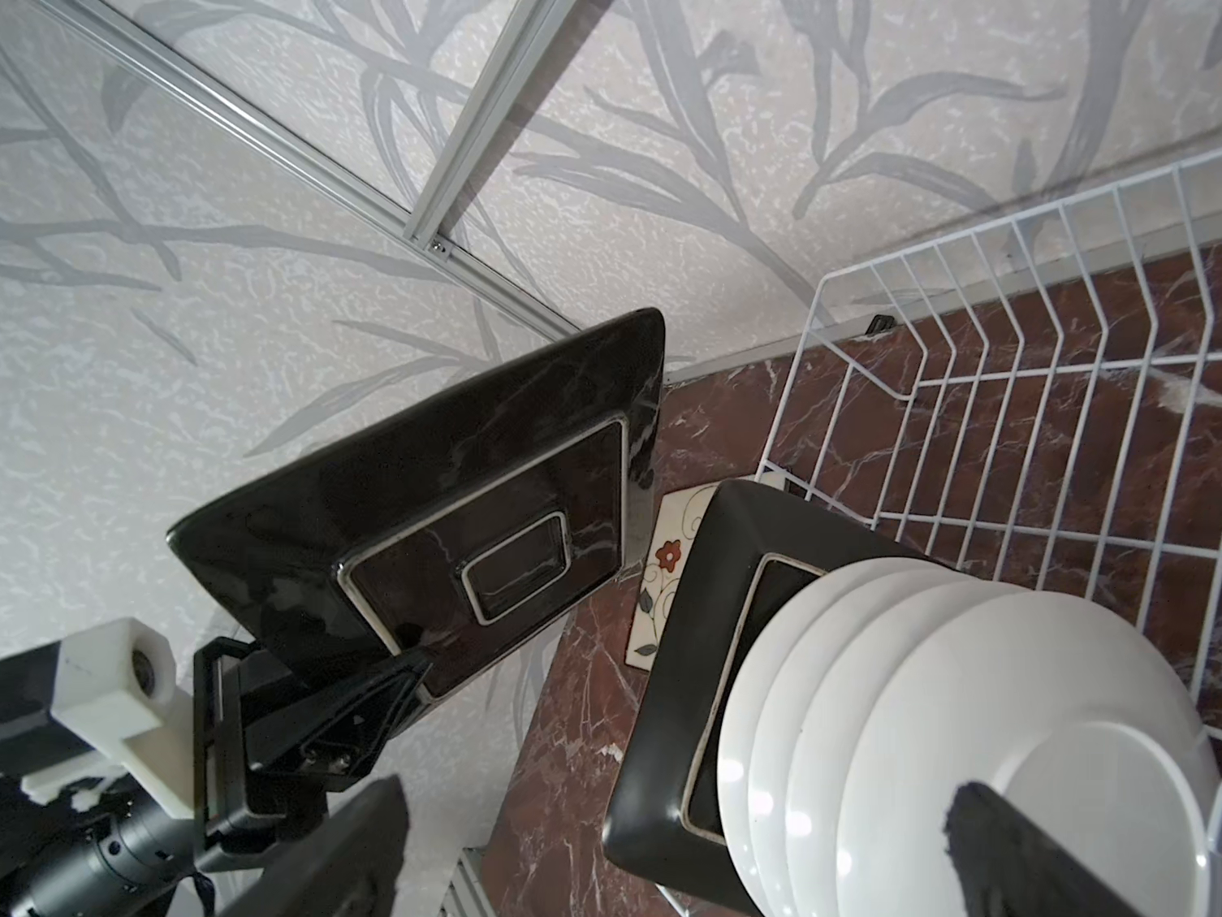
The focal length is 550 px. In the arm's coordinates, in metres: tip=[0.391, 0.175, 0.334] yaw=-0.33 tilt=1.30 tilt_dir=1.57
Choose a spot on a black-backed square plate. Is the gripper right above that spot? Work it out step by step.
Black-backed square plate: pixel (670, 675)
Spot straight below the gripper: (1170, 900)
Offset right in the picture ≈ -0.130 m
Offset up in the picture ≈ 0.090 m
Picture right, in the arm's axes = (cos(yaw), sin(yaw)) = (cos(-0.33), sin(-0.33)) = (0.946, -0.324)
Picture up, in the arm's axes = (-sin(yaw), cos(yaw)) = (0.324, 0.946)
Move = offset right · picture right + offset up · picture up = -0.130 · (0.946, -0.324) + 0.090 · (0.324, 0.946) = (-0.094, 0.127) m
Goal = tip + move = (0.391, 0.175) + (-0.094, 0.127) = (0.297, 0.302) m
Distance to move = √((-0.094)² + 0.127²) = 0.158 m
Lined up (within 0.02 m)? 0.158 ≥ 0.02, so no
